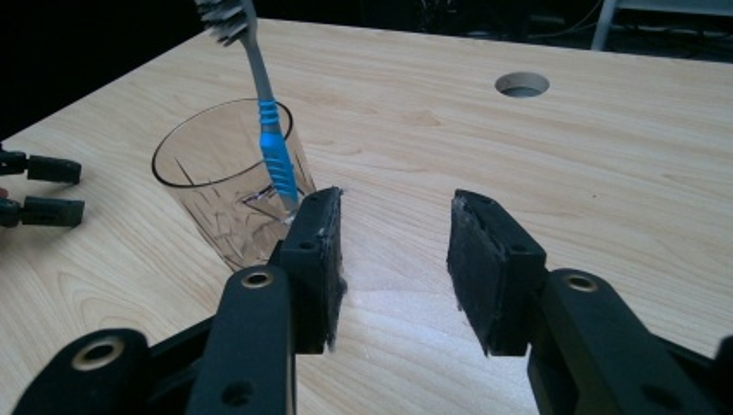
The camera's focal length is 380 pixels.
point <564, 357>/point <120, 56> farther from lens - point <120, 56>
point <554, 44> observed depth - 1699 mm
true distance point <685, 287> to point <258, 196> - 233 mm
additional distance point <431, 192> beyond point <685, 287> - 81 mm
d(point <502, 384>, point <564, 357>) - 143 mm
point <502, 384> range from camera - 186 mm
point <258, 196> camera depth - 182 mm
